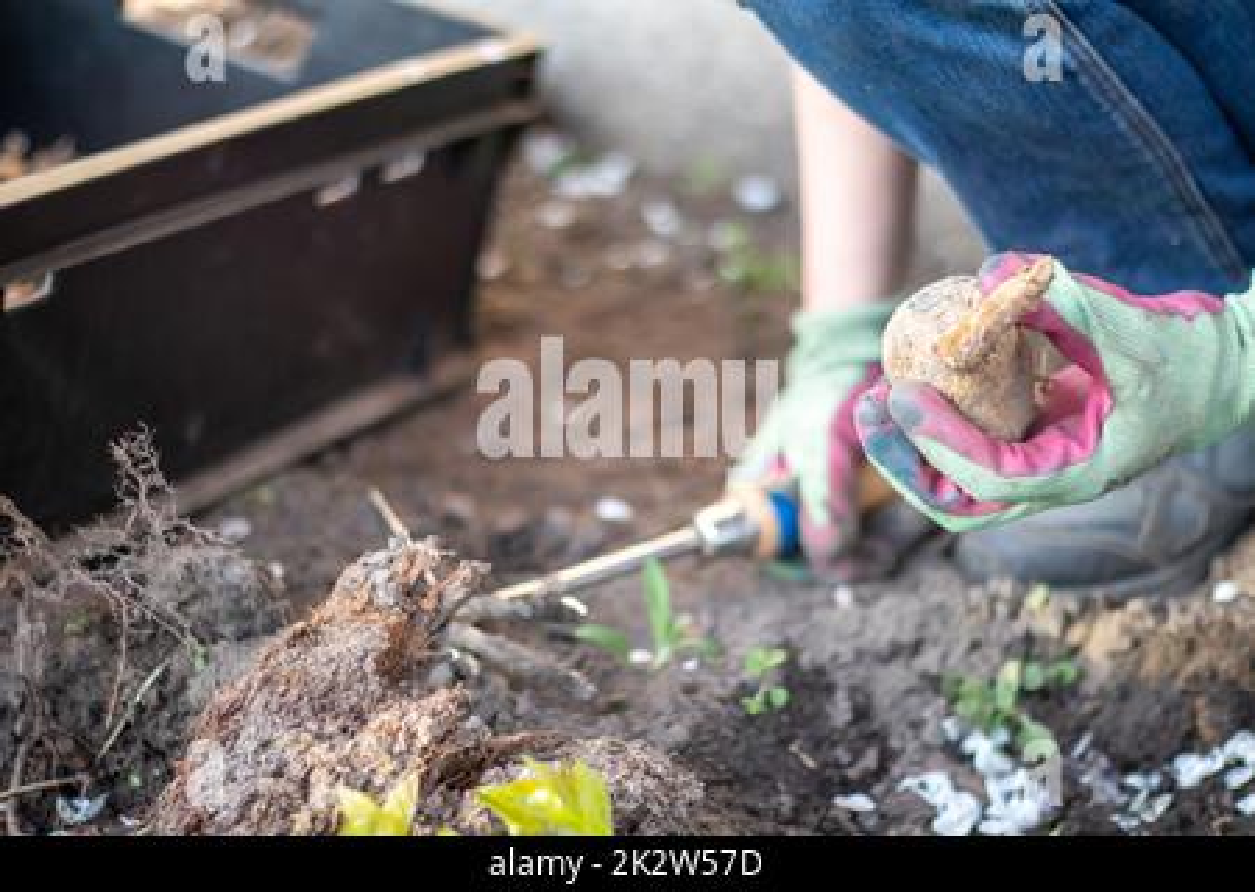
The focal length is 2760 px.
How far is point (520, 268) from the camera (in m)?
2.16
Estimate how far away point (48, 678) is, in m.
1.40
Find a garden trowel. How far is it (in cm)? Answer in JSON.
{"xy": [704, 539], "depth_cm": 167.6}
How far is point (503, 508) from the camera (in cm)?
180.7
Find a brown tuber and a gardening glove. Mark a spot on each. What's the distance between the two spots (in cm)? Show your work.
Brown tuber: at (974, 347), depth ~ 132.8 cm
Gardening glove: at (821, 430), depth ~ 167.8 cm
Gap in the image plane ~ 6.2 cm
Depth gap = 167.8 - 132.8 = 35.0 cm
Total distance = sqrt(gap in the image plane**2 + depth gap**2) = sqrt(6.2**2 + 35.0**2) = 35.5 cm
